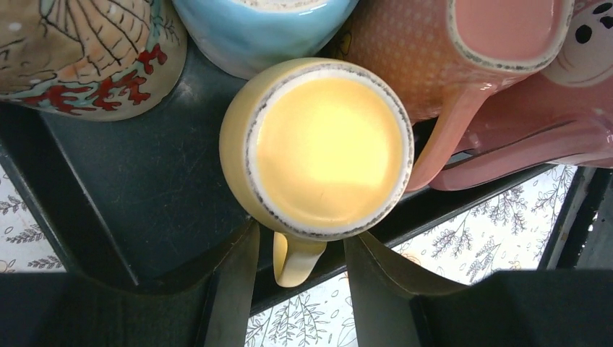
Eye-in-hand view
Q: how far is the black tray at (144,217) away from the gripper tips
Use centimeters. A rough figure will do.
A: 10 cm
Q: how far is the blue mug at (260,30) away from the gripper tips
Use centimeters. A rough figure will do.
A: 8 cm
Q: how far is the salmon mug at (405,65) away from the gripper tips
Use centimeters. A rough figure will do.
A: 8 cm
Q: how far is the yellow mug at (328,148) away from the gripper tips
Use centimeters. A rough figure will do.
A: 6 cm
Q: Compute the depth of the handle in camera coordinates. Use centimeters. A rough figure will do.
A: 14 cm
